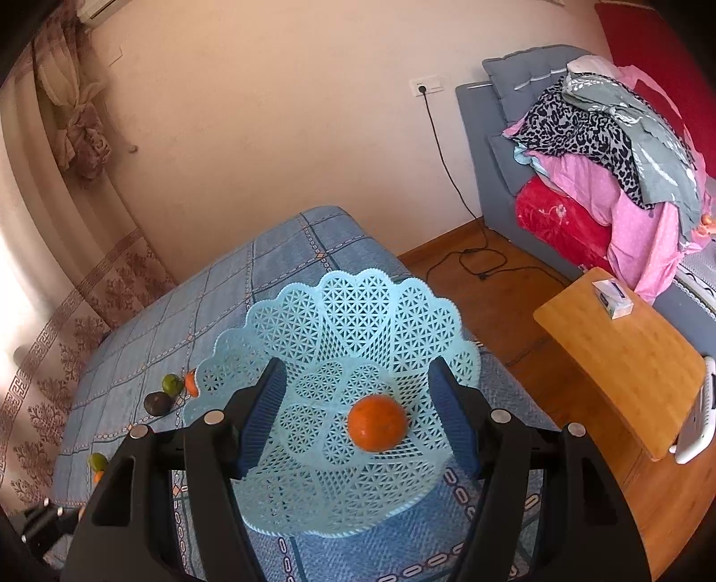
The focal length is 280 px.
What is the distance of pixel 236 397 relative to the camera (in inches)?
3.36

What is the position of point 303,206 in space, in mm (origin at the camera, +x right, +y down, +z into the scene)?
(-242, -406, 1230)

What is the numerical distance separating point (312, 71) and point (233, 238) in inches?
34.01

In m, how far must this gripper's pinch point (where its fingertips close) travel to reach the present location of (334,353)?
0.124

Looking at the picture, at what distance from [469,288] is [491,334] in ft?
0.982

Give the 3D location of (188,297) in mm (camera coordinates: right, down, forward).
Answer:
(-357, 9, 511)

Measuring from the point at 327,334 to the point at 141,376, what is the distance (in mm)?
375

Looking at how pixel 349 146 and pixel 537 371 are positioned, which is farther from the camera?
pixel 349 146

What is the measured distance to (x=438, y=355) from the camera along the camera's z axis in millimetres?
187

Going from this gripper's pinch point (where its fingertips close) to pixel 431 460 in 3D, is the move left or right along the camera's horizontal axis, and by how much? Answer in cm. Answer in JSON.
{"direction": "right", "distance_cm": 4.0}

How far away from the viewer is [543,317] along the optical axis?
64.4cm

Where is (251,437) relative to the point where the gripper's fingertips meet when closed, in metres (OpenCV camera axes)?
(-0.034, 0.010, -0.054)

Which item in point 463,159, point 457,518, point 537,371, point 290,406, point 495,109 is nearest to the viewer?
point 457,518

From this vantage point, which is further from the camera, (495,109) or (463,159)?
(463,159)

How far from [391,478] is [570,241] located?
121.2 centimetres

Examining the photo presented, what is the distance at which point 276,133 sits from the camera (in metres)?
1.018

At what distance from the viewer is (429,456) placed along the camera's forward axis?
0.130 metres

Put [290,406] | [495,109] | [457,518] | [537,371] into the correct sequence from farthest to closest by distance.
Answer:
[495,109]
[537,371]
[290,406]
[457,518]

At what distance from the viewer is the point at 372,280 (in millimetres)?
240

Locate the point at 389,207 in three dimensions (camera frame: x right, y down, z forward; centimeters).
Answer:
(18.1, -44.0, 135.8)

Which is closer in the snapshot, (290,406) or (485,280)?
(290,406)

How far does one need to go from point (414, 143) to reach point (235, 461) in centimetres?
143.6

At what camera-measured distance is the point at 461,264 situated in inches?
55.25

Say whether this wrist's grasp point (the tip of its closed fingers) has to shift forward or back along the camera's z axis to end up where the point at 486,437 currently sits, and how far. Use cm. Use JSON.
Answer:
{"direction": "back", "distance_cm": 6.3}

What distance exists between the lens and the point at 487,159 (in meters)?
1.198

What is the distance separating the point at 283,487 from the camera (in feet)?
0.485

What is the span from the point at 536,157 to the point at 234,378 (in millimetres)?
1352
